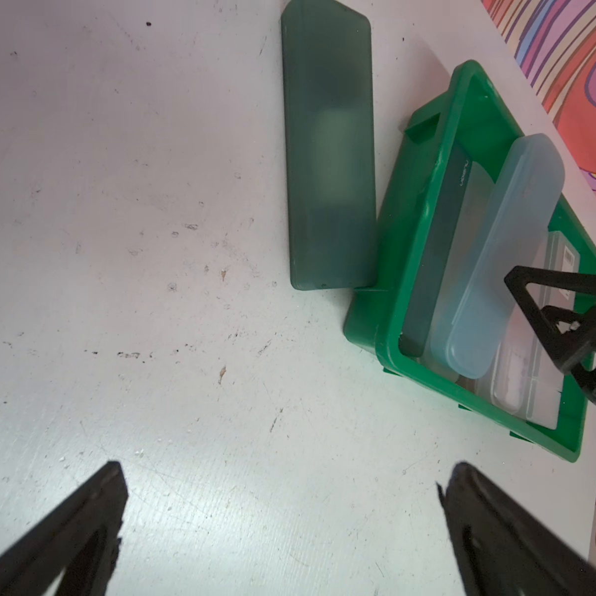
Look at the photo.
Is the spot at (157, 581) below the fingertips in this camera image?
yes
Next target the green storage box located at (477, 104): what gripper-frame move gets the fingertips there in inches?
7 right, 4 up, 11 forward
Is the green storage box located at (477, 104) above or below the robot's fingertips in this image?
above
